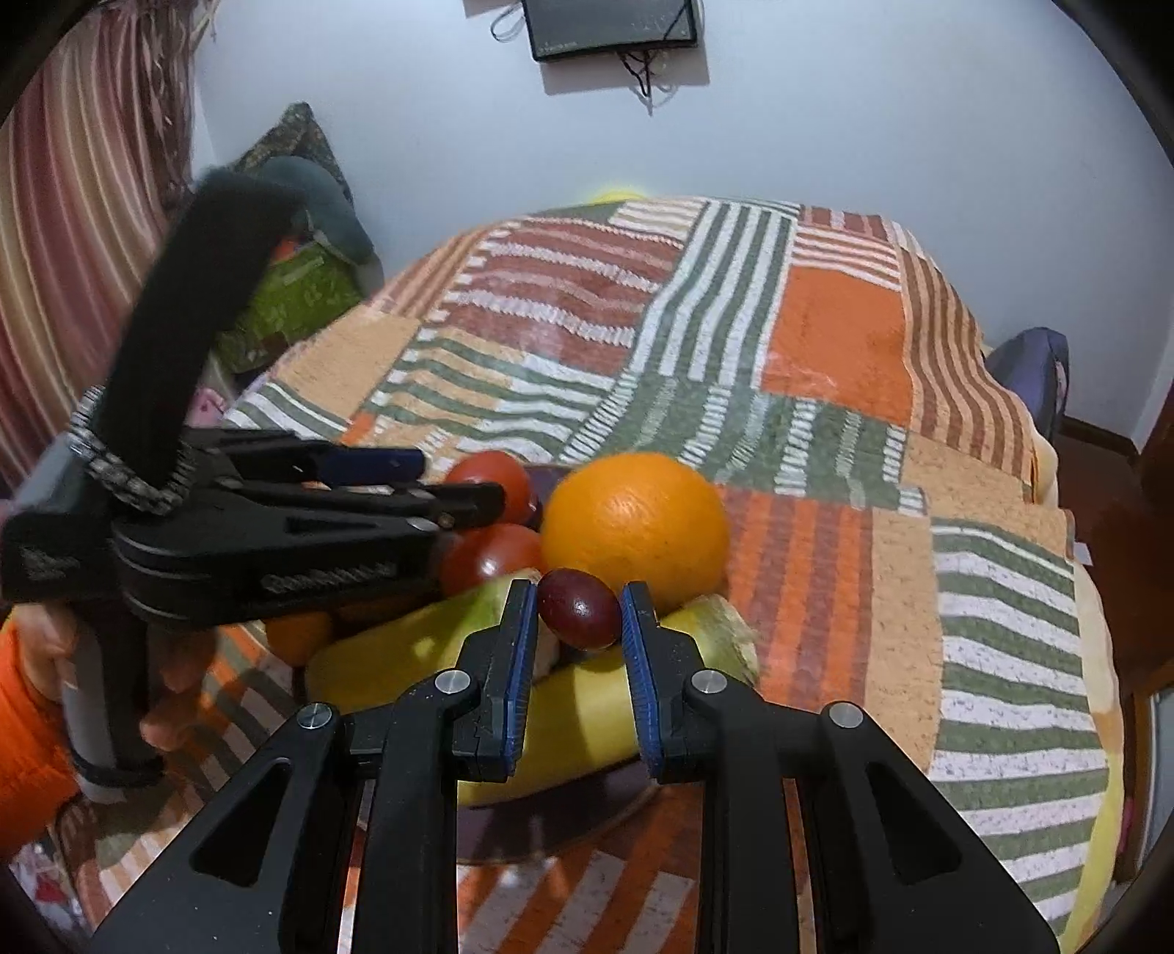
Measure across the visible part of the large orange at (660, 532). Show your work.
Real size ≈ 6.5 cm
Edges: (549, 495), (729, 556)
Size in the image = √((729 − 549)² + (556 − 495)²) = 190 px
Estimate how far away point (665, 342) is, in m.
0.340
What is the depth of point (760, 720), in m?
0.065
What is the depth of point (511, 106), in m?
0.880
